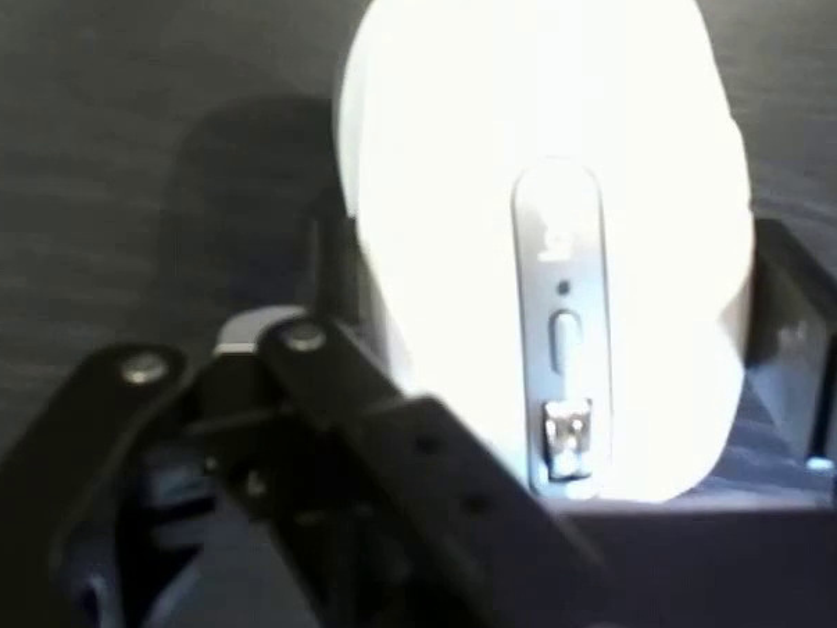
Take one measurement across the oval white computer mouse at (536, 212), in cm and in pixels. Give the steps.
Real size ≈ 6.0 cm
Edges: (355, 226), (749, 196)
Size in the image = √((749 - 355)² + (226 - 196)²) = 395 px
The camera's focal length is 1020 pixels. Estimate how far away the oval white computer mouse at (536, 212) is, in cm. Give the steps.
Distance from the camera = focal length · real size / size in the image = 1020 · 6.0 / 395 = 15.5 cm
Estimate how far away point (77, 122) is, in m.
0.23
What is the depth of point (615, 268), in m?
0.15
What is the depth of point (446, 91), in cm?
15.8
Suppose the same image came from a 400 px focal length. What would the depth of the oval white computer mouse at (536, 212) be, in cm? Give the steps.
Distance from the camera = focal length · real size / size in the image = 400 · 6.0 / 395 = 6.1 cm
